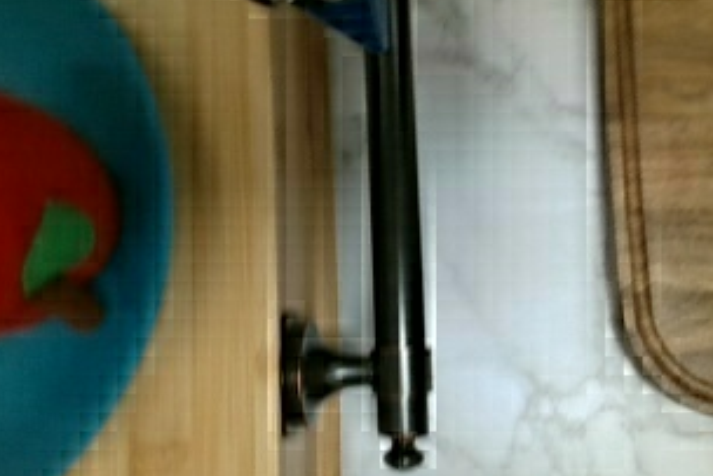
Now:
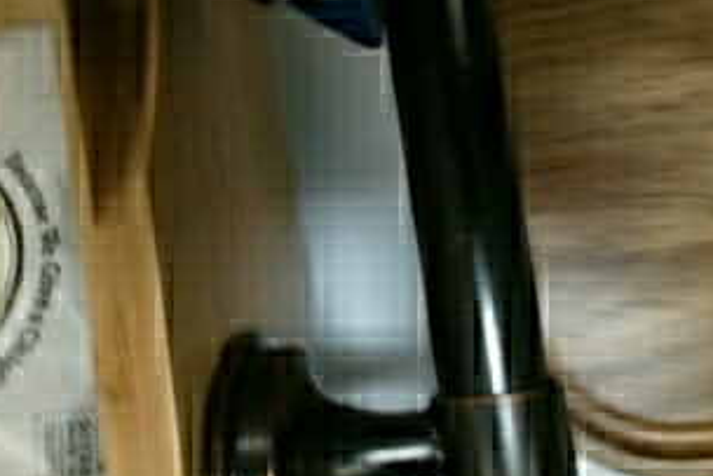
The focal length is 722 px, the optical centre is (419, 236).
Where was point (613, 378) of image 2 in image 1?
[696, 361]
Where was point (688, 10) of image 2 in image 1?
out of view
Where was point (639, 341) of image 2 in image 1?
[712, 341]
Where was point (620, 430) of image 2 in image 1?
[697, 390]
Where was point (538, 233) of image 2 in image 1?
[659, 275]
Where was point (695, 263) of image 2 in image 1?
out of view
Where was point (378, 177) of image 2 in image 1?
[562, 233]
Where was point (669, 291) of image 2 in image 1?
out of view
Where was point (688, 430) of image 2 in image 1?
out of view
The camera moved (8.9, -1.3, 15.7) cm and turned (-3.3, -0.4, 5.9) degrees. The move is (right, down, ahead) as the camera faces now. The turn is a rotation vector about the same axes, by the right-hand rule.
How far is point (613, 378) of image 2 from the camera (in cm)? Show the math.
In image 1: (696, 361)
Lens distortion: small
With the camera's turn undone = (696, 361) rotated by (3.3, 0.4, -5.9) degrees = (709, 290)
Parallax in x = 709 − 613 = 96 px
Pixels from centre = 709 − 419 = 290 px
Depth = (focal length × move right − pixels from centre × move ahead) / parallax = (722 × 8.9 − 290 × 15.7) / 96 = (6425.8 − 4553) / 96 = 1872.8 / 96 = 19.5 cm
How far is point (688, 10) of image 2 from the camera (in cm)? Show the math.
In image 1: out of view, so can't triangulate
Estimated depth ≈ 20.2 cm
